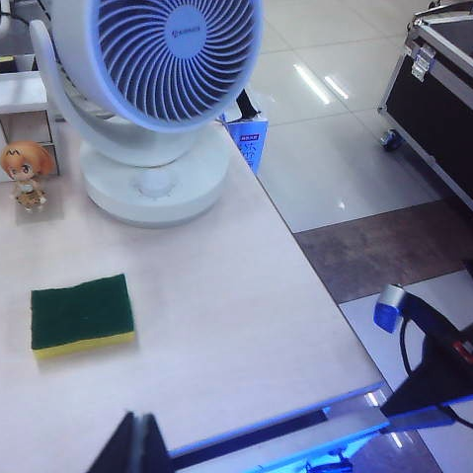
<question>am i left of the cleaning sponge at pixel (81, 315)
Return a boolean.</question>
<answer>False</answer>
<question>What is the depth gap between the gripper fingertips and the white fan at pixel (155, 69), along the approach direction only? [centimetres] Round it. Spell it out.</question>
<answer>Thirty-nine centimetres.</answer>
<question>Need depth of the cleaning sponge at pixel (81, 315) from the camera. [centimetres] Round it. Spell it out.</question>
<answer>Forty-seven centimetres.</answer>
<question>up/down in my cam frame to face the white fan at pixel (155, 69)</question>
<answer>Up.</answer>
